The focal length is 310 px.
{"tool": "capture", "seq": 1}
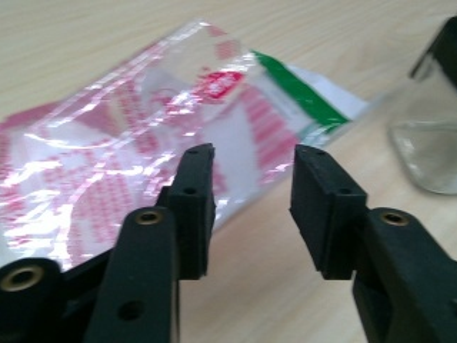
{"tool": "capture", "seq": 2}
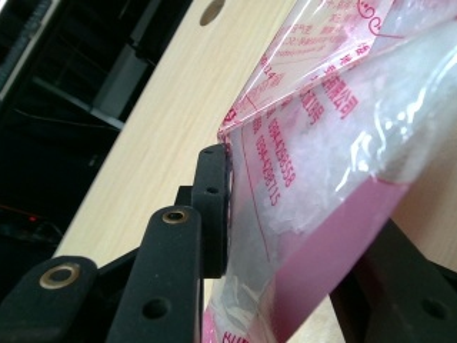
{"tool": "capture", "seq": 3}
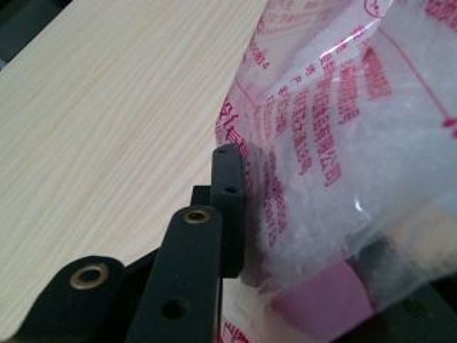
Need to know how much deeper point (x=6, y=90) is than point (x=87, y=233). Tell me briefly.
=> Taking point (x=87, y=233) as the reference, point (x=6, y=90) is farther away by 5.8 inches.
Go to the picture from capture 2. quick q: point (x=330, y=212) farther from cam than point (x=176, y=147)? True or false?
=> false
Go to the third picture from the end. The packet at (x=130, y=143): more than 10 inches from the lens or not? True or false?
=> false
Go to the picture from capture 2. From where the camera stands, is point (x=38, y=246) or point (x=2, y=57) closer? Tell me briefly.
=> Depth-wise, of point (x=38, y=246) and point (x=2, y=57), the nearer is point (x=2, y=57).
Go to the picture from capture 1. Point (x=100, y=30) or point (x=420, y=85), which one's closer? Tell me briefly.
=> Of point (x=420, y=85) and point (x=100, y=30), the shallower in depth is point (x=420, y=85).
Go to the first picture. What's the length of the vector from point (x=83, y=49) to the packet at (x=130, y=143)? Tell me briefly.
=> The 3D distance between point (x=83, y=49) and the packet at (x=130, y=143) comes to 7.7 inches.
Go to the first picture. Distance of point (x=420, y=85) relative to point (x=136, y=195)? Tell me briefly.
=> Taking depth into account, point (x=136, y=195) and point (x=420, y=85) are 10.6 inches apart.
